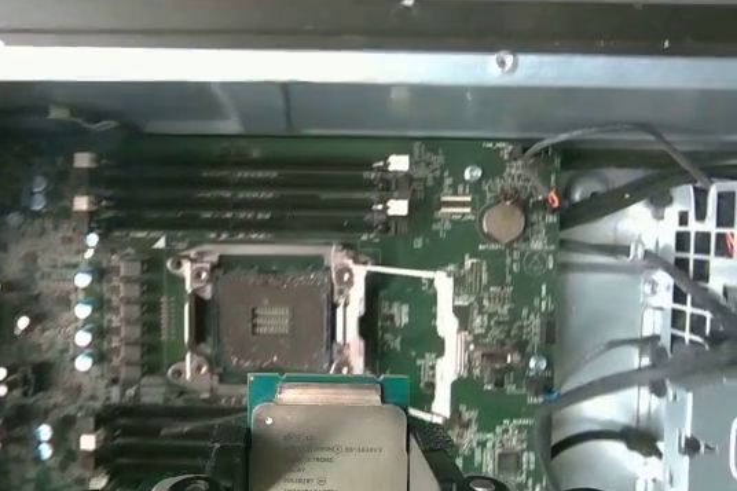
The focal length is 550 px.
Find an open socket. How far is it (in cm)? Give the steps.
Location: (271, 319)
Edge pixels: (184, 317), (362, 315)
Apparent size = sqrt((362 - 184)**2 + (317 - 315)**2) = 178 px
Actual size ~ 8.8 cm
Distance from the camera = focal length * actual size / apparent size = 550 * 8.8 / 178 = 27.2 cm
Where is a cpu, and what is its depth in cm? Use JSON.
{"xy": [327, 475], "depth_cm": 14.4}
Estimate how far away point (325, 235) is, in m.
0.27
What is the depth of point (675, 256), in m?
0.28
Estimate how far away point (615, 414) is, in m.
0.29
